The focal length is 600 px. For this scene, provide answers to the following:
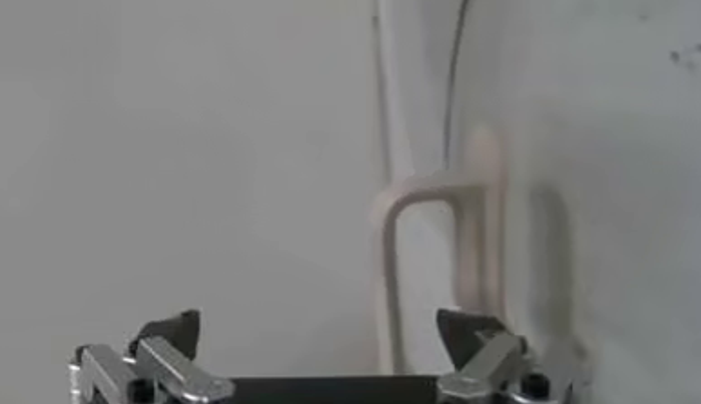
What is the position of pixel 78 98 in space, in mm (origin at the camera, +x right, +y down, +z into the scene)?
(-274, -104, 571)

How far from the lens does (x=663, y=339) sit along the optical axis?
191mm

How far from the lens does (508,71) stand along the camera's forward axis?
28.0cm

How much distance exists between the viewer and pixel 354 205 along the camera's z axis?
61.9 cm

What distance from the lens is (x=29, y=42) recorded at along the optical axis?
1.820 feet

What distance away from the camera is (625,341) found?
0.688ft

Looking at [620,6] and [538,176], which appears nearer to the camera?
[620,6]

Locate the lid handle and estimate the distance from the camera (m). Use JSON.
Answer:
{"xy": [489, 250], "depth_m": 0.324}

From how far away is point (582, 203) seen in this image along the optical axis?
0.228m

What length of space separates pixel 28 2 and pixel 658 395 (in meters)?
0.598

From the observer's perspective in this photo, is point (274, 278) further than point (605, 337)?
Yes

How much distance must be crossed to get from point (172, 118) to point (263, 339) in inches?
9.98

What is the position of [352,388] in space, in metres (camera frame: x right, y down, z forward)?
(0.000, 0.053, 0.171)

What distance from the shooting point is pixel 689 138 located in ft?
0.549

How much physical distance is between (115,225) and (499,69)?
0.454m

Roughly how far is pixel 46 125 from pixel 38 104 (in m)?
0.023

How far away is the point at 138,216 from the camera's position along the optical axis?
60.2 centimetres

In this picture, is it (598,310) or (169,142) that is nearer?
(598,310)
